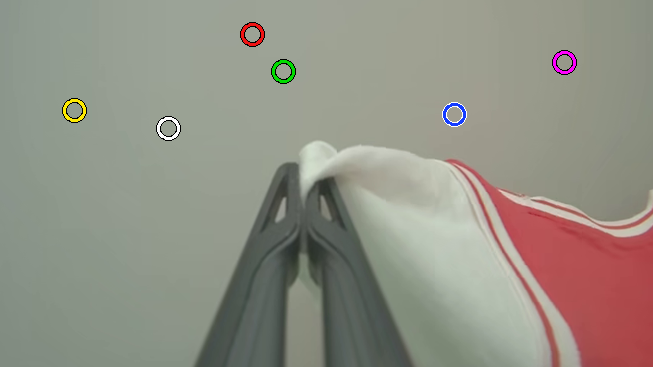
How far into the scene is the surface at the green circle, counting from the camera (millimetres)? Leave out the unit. 326
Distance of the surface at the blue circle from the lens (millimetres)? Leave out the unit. 361
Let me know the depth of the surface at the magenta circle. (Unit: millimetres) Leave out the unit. 359
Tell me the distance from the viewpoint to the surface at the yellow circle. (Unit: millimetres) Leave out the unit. 305
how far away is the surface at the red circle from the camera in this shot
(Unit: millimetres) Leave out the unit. 313
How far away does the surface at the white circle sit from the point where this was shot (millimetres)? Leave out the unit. 325
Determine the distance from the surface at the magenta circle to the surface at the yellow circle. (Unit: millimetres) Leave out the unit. 451
